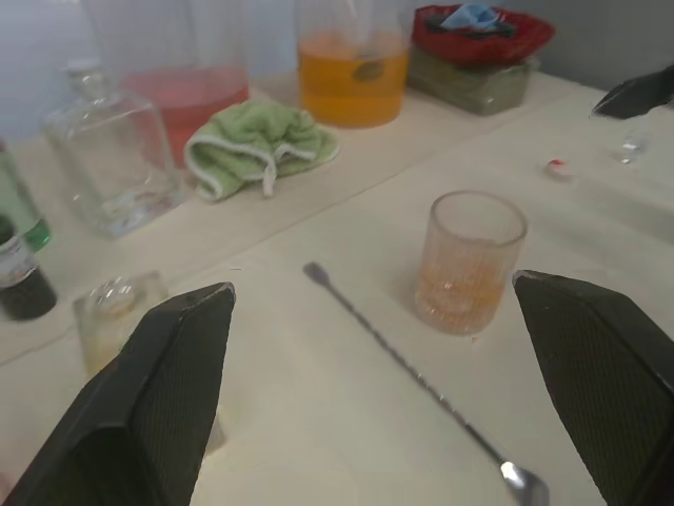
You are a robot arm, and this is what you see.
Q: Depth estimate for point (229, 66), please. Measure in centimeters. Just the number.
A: 49.2
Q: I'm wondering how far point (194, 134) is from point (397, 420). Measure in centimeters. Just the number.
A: 36.9
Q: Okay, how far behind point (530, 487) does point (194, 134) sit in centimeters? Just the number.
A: 22.5
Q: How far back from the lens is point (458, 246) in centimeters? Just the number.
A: 29.0
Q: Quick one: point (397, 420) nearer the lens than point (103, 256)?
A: Yes
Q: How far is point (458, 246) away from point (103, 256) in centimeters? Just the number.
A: 33.1
